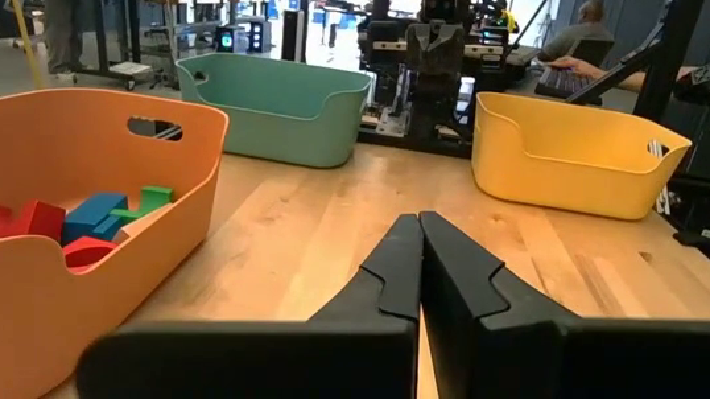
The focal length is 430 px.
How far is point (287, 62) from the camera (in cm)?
72.8
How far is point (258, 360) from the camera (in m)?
0.036
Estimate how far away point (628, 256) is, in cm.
49.0
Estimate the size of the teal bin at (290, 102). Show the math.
Physical size: about 25.1 cm
Opposite edges: (182, 95), (360, 123)
Size in the image = sqrt((360 - 182)^2 + (123 - 95)^2) = 180 px
